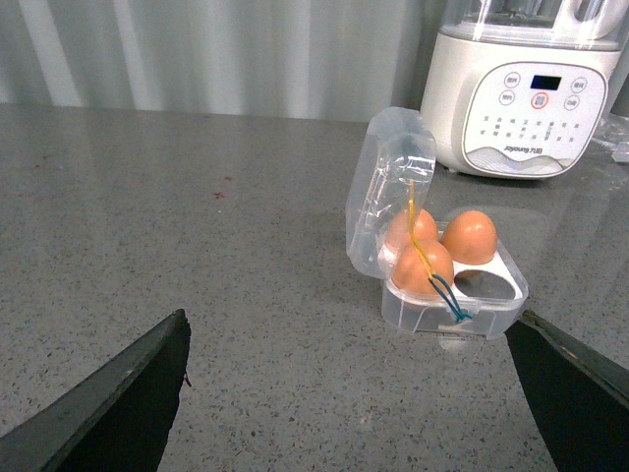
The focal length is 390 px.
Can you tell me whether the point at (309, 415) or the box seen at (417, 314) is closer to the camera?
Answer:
For the point at (309, 415) versus the box seen at (417, 314), closer to the camera is the point at (309, 415).
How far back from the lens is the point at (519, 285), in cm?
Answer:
The z-distance from the camera to the point at (519, 285) is 26.7 cm.
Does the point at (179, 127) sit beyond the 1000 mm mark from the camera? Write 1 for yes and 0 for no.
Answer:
0
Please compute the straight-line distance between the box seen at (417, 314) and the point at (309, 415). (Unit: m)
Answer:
The box seen at (417, 314) and the point at (309, 415) are 0.097 m apart.
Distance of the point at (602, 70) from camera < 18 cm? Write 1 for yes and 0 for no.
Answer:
0
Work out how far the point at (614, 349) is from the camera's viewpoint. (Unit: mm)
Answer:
The point at (614, 349) lies at roughly 272 mm from the camera.
